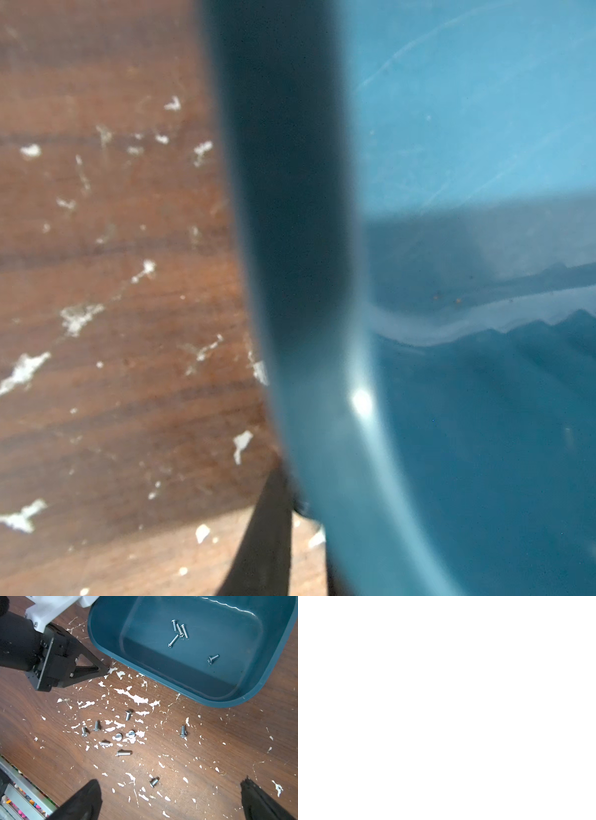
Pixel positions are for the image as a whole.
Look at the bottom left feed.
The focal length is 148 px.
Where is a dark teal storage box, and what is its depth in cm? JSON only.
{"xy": [185, 683], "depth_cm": 23.1}
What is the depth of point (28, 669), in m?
0.173
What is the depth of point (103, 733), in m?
0.259
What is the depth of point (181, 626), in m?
0.244
